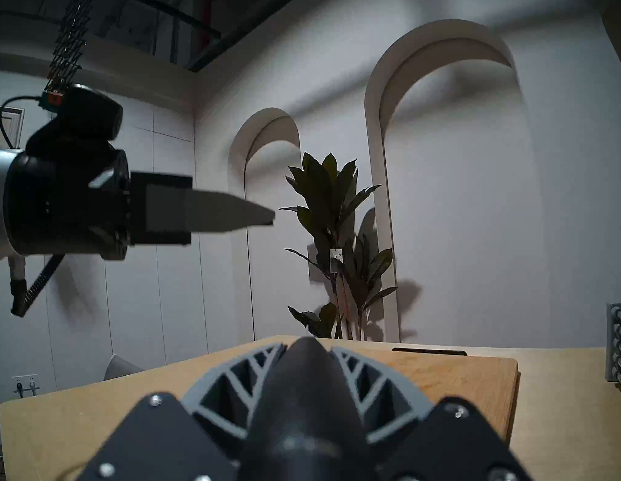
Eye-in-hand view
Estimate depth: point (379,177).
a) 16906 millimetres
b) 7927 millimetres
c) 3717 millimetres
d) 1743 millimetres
d) 1743 millimetres
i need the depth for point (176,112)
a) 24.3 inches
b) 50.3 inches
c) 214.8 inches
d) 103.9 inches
d) 103.9 inches
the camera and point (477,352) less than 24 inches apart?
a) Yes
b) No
a) Yes
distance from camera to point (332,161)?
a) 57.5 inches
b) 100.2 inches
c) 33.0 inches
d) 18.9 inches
a) 57.5 inches
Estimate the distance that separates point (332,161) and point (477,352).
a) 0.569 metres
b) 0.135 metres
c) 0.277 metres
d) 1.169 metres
d) 1.169 metres
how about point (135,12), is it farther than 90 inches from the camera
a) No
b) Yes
b) Yes
